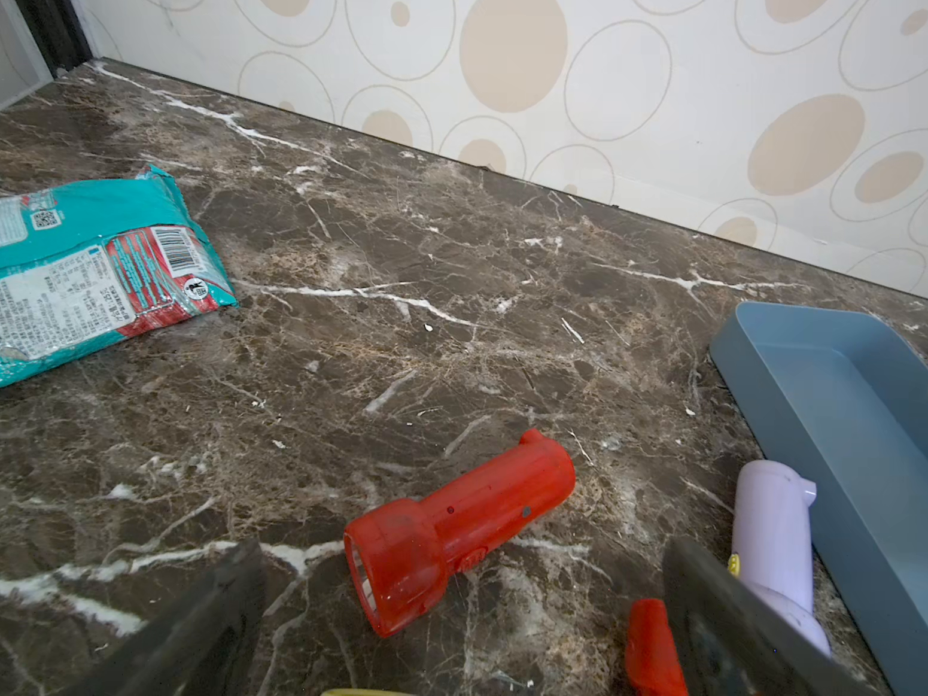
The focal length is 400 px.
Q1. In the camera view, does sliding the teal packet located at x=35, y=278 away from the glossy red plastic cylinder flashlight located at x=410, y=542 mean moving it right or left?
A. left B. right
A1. A. left

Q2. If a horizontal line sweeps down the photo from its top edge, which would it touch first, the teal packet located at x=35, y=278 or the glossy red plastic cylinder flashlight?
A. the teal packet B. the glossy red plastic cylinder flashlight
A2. A. the teal packet

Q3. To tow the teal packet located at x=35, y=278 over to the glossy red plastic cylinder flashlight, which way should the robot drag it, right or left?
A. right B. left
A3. A. right

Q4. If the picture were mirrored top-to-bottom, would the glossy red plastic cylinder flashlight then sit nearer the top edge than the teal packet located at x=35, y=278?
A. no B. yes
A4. B. yes

